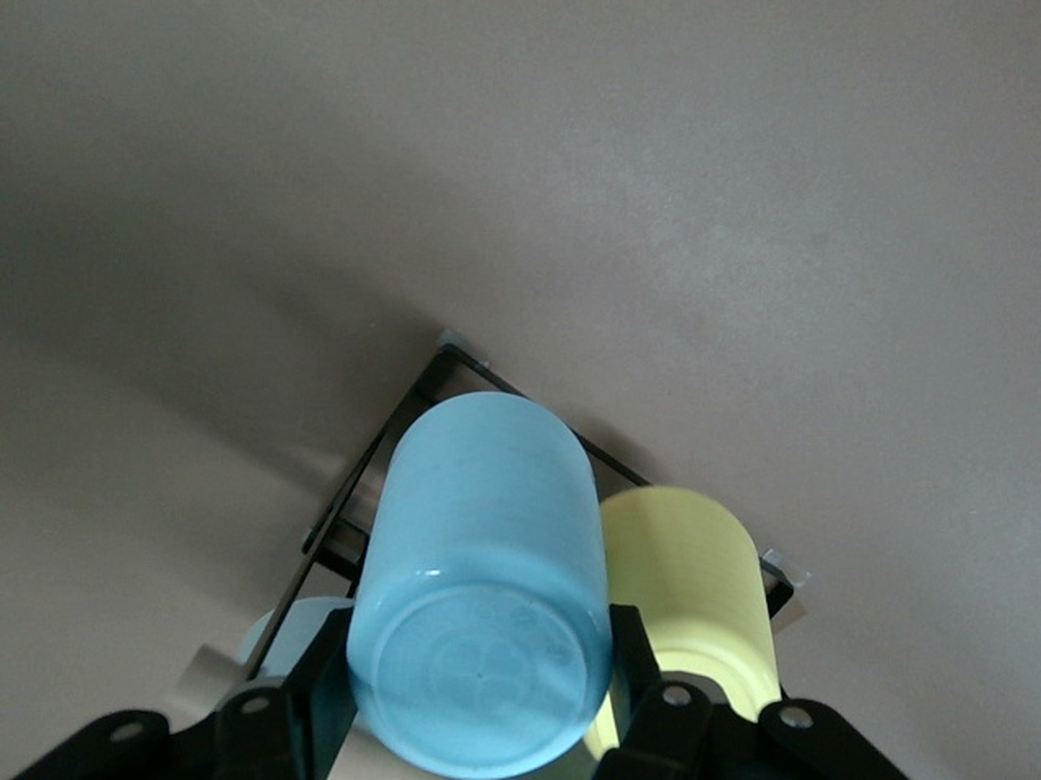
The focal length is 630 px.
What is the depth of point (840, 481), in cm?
33.3
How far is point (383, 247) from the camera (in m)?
0.288
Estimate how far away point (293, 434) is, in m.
0.313
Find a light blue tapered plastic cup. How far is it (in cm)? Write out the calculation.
Position in the image: (479, 642)
Edge pixels: (360, 585), (605, 585)
Apparent size = 605 - 360 = 245 px
Real size: about 5.4 cm
Depth = focal length * real size / apparent size = 630 * 5.4 / 245 = 13.9 cm
